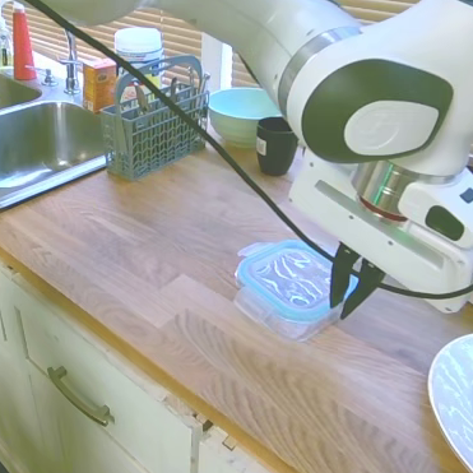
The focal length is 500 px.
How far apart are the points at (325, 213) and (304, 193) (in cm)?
3.2
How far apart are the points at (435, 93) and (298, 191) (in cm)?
21.4
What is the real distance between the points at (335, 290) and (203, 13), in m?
0.33
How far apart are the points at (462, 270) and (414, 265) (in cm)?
4.5
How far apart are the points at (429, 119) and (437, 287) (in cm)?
17.4
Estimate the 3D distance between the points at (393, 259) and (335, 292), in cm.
9.8
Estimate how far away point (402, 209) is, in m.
0.43
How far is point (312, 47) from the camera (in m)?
0.37
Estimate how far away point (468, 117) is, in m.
0.38
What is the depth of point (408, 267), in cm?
46.4
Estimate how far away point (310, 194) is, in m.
0.53
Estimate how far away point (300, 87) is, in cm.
36.2
